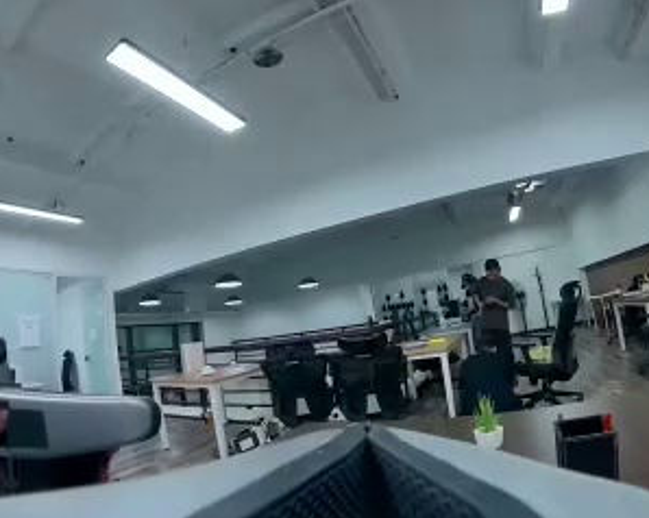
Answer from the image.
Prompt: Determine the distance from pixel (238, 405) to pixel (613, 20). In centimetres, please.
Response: approx 596.9 centimetres

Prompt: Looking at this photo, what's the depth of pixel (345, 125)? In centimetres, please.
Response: Its depth is about 354.2 centimetres.

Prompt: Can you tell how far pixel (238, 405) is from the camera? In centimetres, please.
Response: Close to 407.2 centimetres.

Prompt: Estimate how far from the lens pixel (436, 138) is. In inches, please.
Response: 120.4 inches, roughly.

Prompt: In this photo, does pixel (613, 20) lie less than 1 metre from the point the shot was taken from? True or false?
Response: false

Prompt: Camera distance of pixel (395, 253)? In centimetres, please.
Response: I'd estimate 491.8 centimetres.

